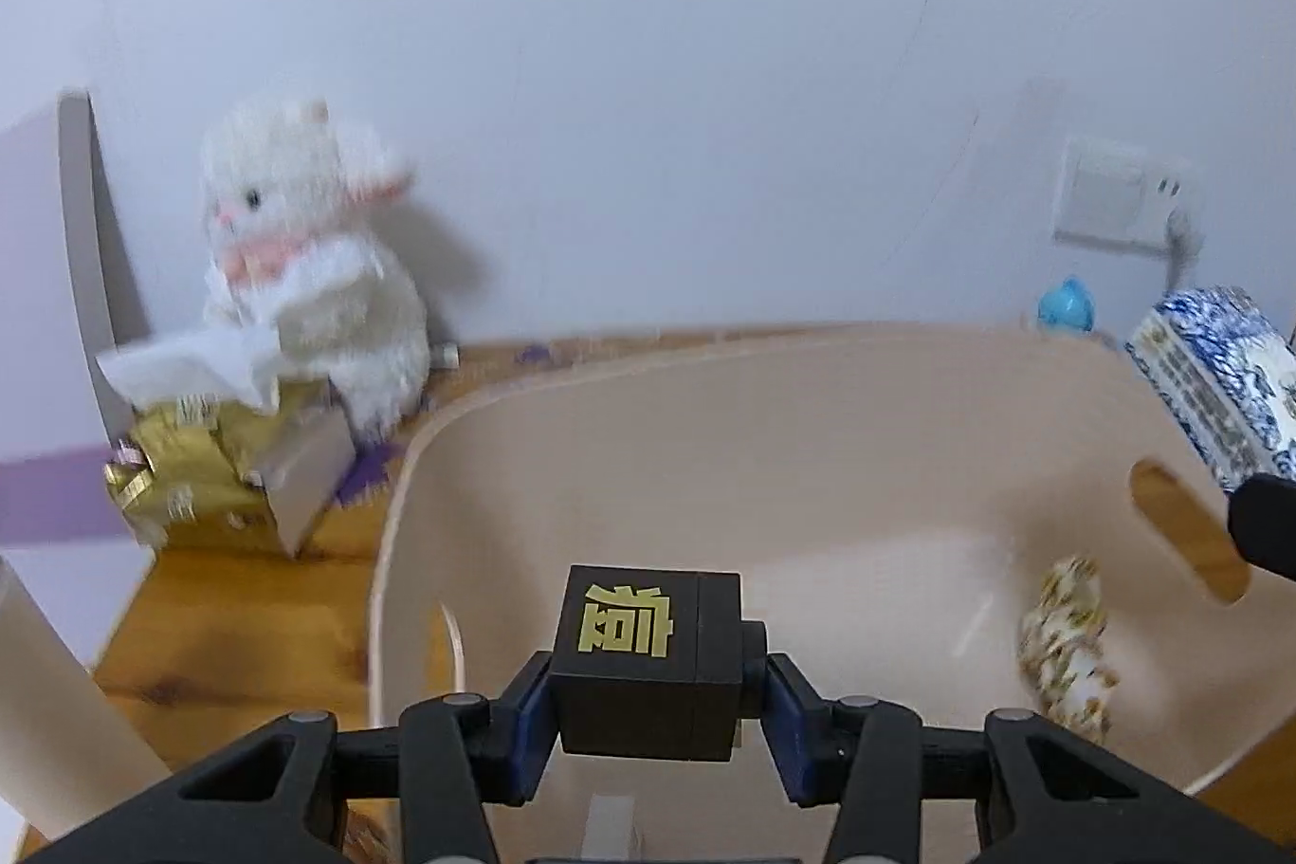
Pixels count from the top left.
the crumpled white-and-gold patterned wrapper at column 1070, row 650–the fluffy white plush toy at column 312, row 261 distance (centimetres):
45
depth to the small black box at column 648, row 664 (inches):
5
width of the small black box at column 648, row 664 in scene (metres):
0.04
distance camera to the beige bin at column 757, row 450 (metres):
0.29
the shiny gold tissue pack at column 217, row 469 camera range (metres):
0.34
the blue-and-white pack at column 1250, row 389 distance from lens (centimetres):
11
